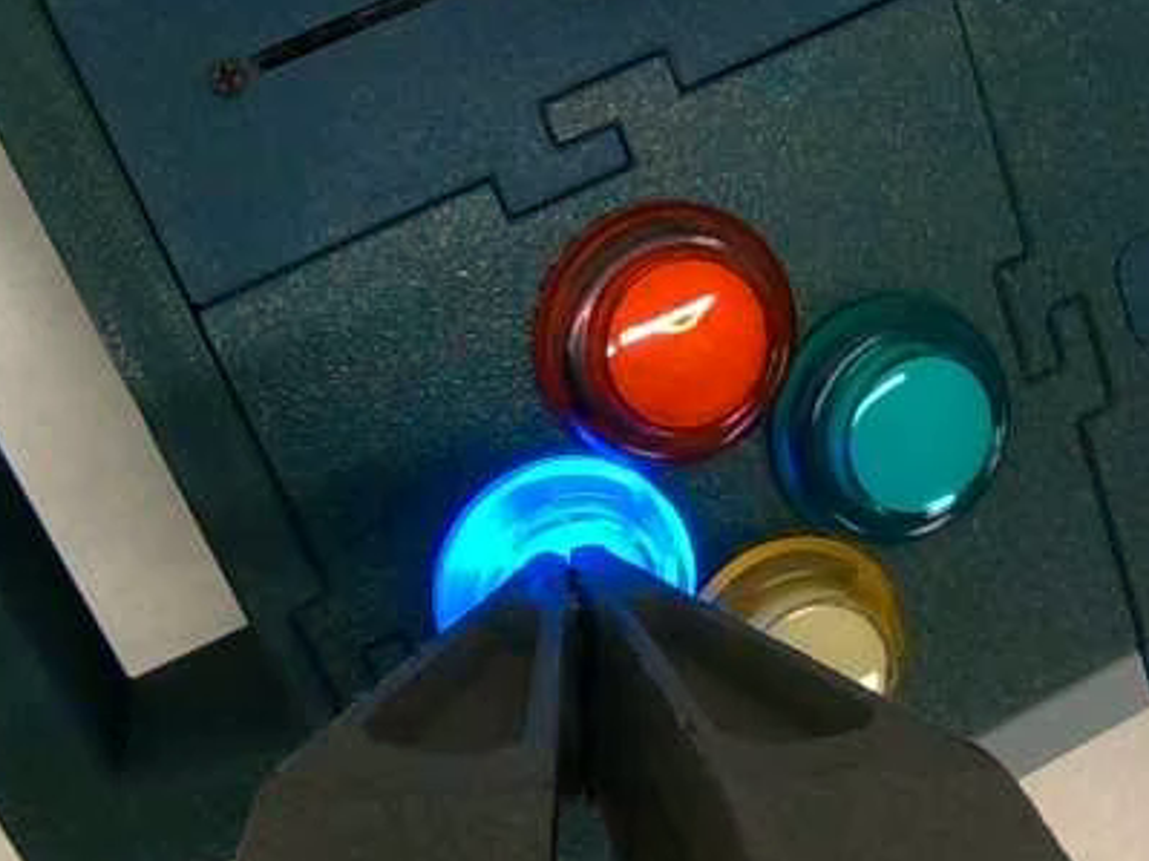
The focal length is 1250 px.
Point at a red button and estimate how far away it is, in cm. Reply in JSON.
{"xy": [663, 338], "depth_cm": 14.5}
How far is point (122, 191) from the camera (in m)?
0.14
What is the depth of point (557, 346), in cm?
14.7
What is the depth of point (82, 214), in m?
0.14
